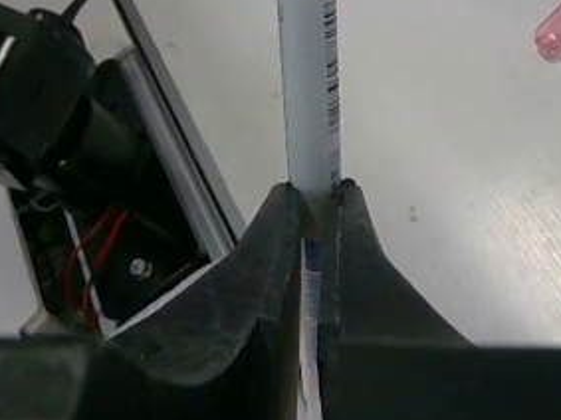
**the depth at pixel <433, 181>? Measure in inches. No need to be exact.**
around 16 in

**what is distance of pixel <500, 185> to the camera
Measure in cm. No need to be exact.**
around 39 cm

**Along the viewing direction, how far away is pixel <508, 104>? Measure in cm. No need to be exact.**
around 41 cm

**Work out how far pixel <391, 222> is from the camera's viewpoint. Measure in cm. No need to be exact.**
around 42 cm

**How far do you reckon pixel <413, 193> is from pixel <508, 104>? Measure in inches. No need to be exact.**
around 3 in

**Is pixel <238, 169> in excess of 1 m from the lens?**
no

